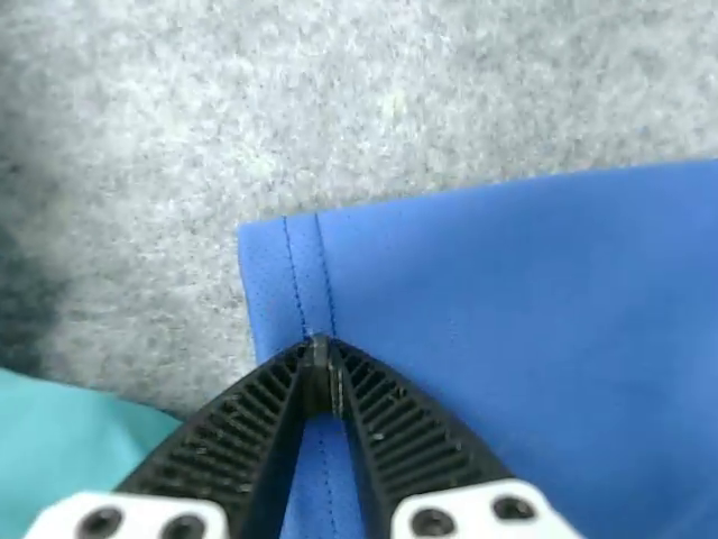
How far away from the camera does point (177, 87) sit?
131mm

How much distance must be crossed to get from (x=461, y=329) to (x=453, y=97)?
0.196 ft

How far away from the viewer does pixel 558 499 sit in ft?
0.406

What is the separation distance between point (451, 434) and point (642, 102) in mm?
103

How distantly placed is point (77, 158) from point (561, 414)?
13.6 cm

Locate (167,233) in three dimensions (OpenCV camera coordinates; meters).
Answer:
(-0.046, -0.008, 0.130)

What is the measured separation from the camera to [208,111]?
13.1 centimetres

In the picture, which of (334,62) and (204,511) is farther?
(334,62)

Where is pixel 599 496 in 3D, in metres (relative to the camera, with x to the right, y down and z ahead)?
(0.061, 0.056, 0.124)

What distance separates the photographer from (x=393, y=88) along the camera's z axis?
0.435ft

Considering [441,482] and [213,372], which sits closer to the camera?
[441,482]

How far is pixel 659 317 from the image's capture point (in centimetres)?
12.3

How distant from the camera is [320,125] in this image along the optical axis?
0.433ft

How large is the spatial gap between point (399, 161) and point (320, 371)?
0.057 meters

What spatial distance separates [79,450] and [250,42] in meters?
0.102

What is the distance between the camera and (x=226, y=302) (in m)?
0.131

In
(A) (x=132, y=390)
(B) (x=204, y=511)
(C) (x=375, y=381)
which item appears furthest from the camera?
(A) (x=132, y=390)

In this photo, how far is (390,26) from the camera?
0.436 ft

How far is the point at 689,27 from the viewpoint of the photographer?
135mm

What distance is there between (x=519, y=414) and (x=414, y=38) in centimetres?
9.8

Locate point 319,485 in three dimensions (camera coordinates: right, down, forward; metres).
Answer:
(-0.007, 0.053, 0.123)

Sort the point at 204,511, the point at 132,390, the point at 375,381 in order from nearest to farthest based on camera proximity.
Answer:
1. the point at 204,511
2. the point at 375,381
3. the point at 132,390

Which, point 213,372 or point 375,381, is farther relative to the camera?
point 213,372
